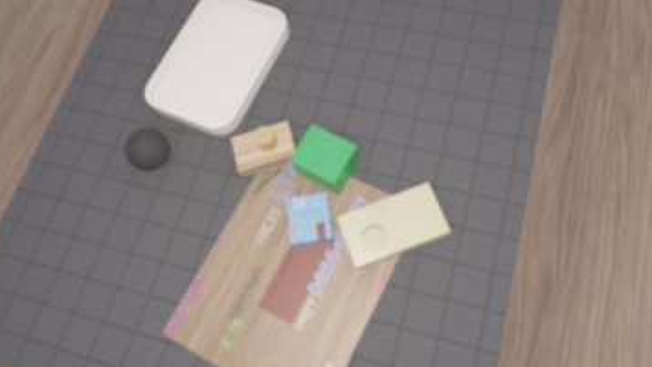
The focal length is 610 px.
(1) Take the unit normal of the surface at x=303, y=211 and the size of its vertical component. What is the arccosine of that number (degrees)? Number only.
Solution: 6
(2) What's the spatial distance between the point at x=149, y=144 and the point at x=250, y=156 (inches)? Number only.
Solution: 6
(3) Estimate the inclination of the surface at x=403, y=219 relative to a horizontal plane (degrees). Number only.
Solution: 0
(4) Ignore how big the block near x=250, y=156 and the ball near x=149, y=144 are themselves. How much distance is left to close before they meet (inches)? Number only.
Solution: 4
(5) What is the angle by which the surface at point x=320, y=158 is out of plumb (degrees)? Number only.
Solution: 90
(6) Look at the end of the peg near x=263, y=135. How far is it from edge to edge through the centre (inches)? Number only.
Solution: 1
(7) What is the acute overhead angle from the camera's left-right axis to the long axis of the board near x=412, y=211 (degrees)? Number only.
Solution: 19
